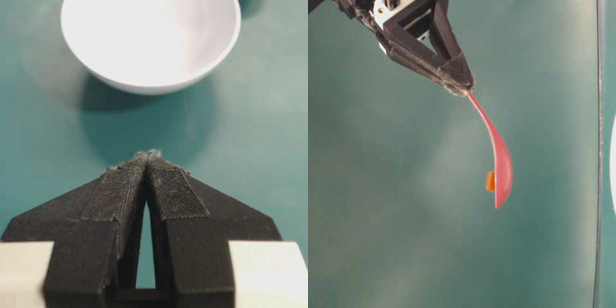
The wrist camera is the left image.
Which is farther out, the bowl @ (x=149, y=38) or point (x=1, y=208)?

the bowl @ (x=149, y=38)

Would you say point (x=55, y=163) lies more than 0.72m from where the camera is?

no

